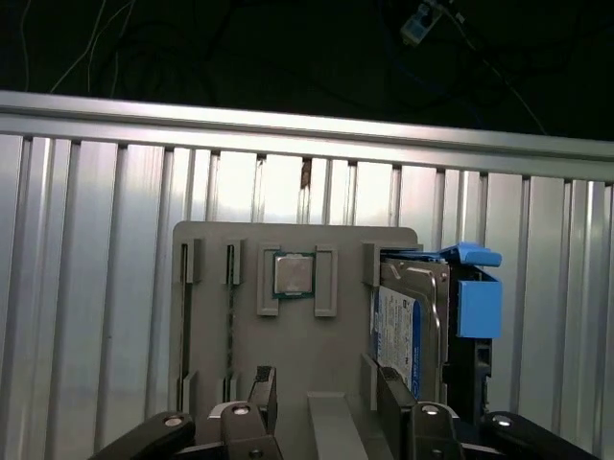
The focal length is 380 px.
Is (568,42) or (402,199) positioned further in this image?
(568,42)

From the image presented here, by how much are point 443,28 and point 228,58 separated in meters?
0.68

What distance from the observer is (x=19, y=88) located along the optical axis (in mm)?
1146

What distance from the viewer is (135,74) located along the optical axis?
1.15 m

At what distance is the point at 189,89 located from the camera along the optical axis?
115.6 cm

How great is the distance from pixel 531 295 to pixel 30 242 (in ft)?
1.44

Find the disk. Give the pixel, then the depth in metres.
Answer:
(409, 321), 0.223 metres

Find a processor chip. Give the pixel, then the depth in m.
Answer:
[293, 274], 0.311 m

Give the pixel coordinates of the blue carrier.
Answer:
(477,306)

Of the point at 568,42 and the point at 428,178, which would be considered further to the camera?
the point at 568,42

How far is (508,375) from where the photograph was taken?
0.34 meters

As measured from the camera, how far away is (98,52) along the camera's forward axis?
1.16 metres

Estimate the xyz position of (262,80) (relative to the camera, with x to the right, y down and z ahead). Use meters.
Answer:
(-0.137, -0.477, 1.162)

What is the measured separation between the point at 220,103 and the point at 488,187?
99.1cm

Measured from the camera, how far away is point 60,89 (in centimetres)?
115.0

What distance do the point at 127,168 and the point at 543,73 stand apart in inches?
52.91

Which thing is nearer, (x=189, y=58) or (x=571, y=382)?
(x=571, y=382)

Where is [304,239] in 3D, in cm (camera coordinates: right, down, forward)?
(-0.2, 0.3, 32.1)

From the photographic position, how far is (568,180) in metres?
0.34

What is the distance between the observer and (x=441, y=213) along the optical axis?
0.34m
